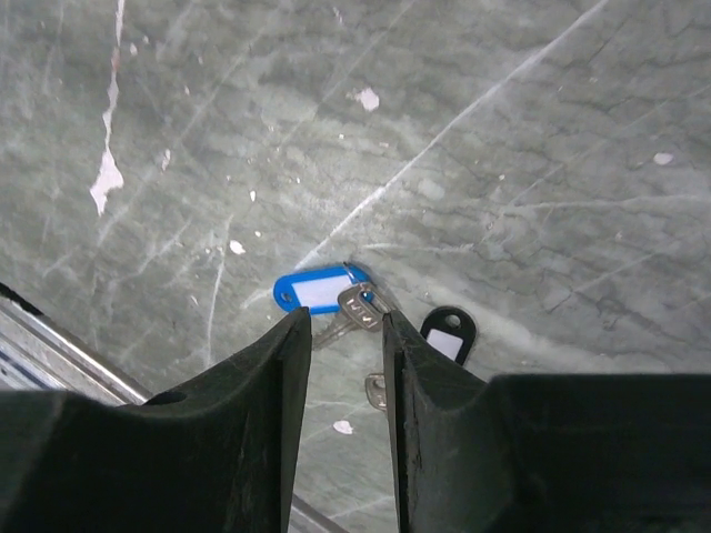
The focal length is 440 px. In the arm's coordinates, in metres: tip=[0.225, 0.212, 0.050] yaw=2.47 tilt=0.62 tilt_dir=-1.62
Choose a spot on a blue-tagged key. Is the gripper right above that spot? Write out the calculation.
Blue-tagged key: pixel (314, 289)
Spot straight below the gripper: (391, 271)
Offset right in the image ~ -0.034 m
Offset up in the image ~ -0.012 m
Image right, in the arm's axes = (cos(yaw), sin(yaw)) = (cos(2.47), sin(2.47)) = (-0.783, 0.622)
Image up, in the arm's axes = (-sin(yaw), cos(yaw)) = (-0.622, -0.783)
Move = offset right * image right + offset up * image up = -0.034 * (-0.783, 0.622) + (-0.012) * (-0.622, -0.783) = (0.034, -0.012) m
New position = tip + move = (0.225, 0.212) + (0.034, -0.012) = (0.259, 0.200) m
Distance to move = sqrt(0.034**2 + (-0.012)**2) = 0.036 m
Lined up (within 0.02 m)? 0.036 >= 0.02, so no
